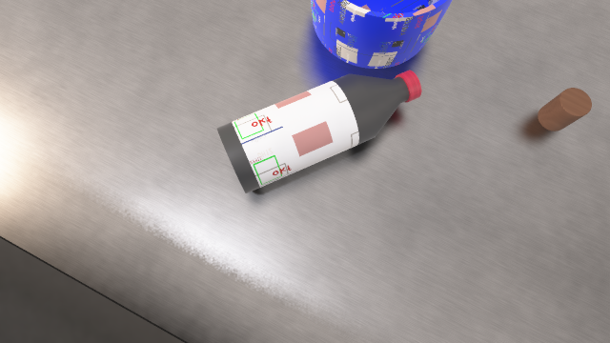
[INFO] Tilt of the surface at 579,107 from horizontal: 0°
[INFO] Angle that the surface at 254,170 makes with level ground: 47°
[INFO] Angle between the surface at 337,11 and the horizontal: 90°
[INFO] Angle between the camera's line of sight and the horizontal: 73°
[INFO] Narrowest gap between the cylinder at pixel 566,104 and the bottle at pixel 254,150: 13.9cm
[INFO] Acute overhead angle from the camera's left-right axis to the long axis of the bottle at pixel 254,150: 25°
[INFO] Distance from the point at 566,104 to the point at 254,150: 31.5cm
